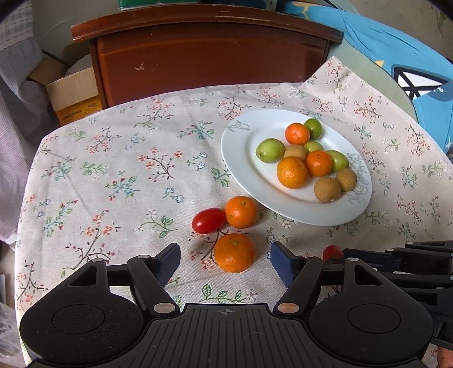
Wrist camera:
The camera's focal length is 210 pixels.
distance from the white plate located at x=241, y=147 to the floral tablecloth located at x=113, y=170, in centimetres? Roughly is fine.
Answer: approximately 16 cm
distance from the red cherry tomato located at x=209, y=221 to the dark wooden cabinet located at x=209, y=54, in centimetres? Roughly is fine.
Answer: approximately 28 cm
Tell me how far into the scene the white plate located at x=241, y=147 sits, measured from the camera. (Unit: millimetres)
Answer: approximately 249 mm
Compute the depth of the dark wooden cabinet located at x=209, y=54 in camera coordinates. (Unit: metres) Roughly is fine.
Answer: approximately 0.29 m
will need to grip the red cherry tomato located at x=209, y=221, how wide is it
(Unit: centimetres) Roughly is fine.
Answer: approximately 2 cm
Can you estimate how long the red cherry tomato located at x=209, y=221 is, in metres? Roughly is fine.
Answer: approximately 0.03 m
